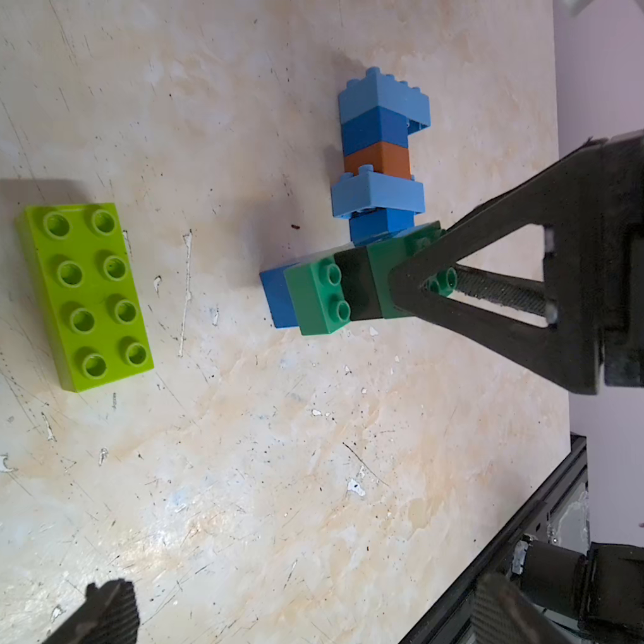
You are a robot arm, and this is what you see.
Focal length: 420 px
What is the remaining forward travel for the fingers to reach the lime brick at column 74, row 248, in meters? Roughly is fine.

Around 0.09 m forward.

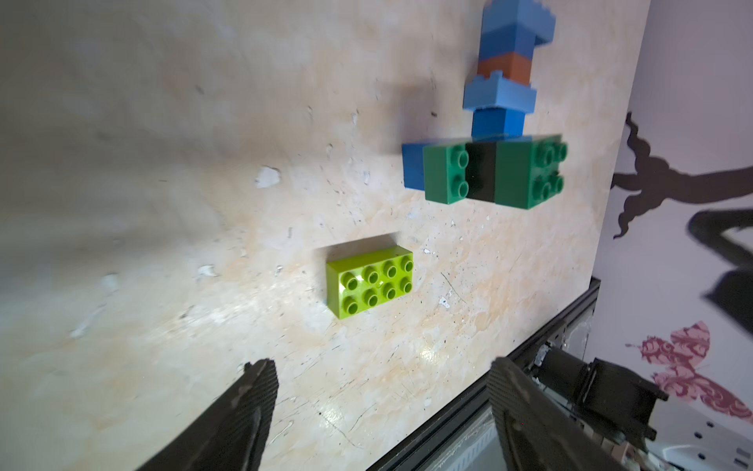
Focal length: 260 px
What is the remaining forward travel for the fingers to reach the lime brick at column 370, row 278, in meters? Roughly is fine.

Around 0.08 m forward.

